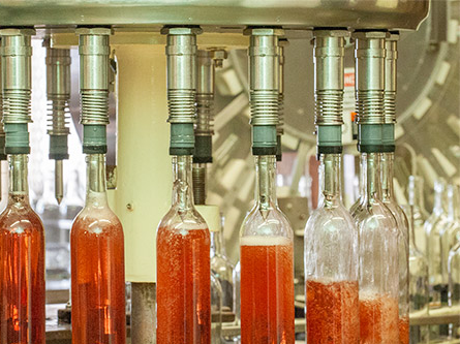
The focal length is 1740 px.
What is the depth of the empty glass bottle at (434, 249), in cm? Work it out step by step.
Edges: (436, 180), (434, 305)
True size ≈ 30.7 cm
Size in pixels = √((436 − 434)² + (305 − 180)²) = 125 px
Distance from the camera = focal length × true size / size in pixels = 1740 × 30.7 / 125 = 427.3 cm
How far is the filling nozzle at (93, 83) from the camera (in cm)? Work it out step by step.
Edges: (94, 28), (94, 154)
True size ≈ 17.5 cm
Size in pixels = 154 − 28 = 126 px
Distance from the camera = focal length × true size / size in pixels = 1740 × 17.5 / 126 = 241.7 cm
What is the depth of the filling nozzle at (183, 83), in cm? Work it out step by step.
Edges: (181, 27), (181, 155)
True size ≈ 17.7 cm
Size in pixels = 155 − 27 = 128 px
Distance from the camera = focal length × true size / size in pixels = 1740 × 17.7 / 128 = 240.6 cm
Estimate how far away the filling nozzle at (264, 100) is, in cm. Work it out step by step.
Edges: (264, 28), (263, 155)
True size ≈ 17.7 cm
Size in pixels = √((264 − 263)² + (155 − 28)²) = 127 px
Distance from the camera = focal length × true size / size in pixels = 1740 × 17.7 / 127 = 242.5 cm
